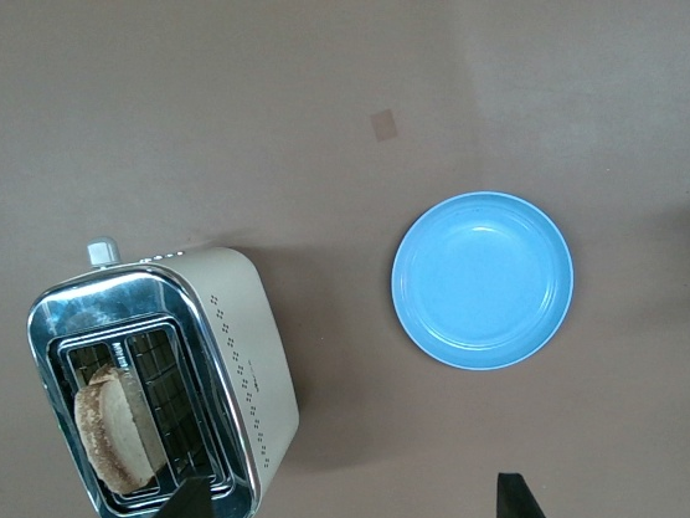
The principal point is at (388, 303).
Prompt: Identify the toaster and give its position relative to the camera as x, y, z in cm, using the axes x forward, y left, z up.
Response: (38.4, 16.6, -1.3)

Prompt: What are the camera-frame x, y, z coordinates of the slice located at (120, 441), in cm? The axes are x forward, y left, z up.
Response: (37.4, 21.0, -10.8)

